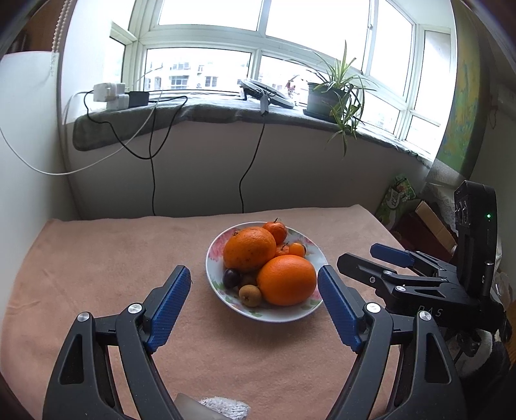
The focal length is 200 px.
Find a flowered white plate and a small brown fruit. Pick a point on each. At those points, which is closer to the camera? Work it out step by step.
Flowered white plate: at (215, 255), depth ≈ 27.3 cm
Small brown fruit: at (249, 295), depth ≈ 21.3 cm
Comparison: 21.3 < 27.3
Closer: small brown fruit
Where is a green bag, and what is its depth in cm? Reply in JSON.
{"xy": [395, 200], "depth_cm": 72.0}
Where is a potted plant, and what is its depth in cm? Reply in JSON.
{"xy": [326, 97], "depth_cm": 49.7}
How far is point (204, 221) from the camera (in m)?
0.368
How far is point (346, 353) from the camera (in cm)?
18.8
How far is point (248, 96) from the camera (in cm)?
75.6
